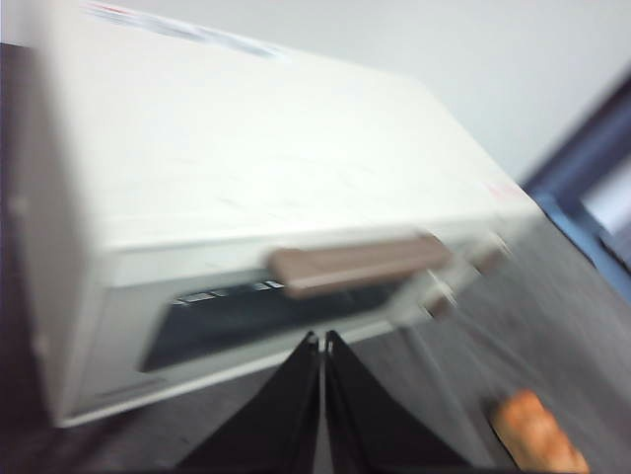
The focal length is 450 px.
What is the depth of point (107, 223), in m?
0.18
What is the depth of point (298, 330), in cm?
35.3
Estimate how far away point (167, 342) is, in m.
0.26
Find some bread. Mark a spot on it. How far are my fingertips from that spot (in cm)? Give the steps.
Where the fingertips would meet: at (326, 345), depth ≈ 12.3 cm
Bread: at (534, 431), depth ≈ 44.9 cm
Forward = object depth − fingertip depth = 44.9 − 12.3 = 32.6 cm
Right of the fingertips ≈ 21.0 cm
Down from the fingertips ≈ 16.3 cm
Distance = √(forward² + right² + down²) = √(32.6² + 21.0² + 16.3²) = 42.1 cm
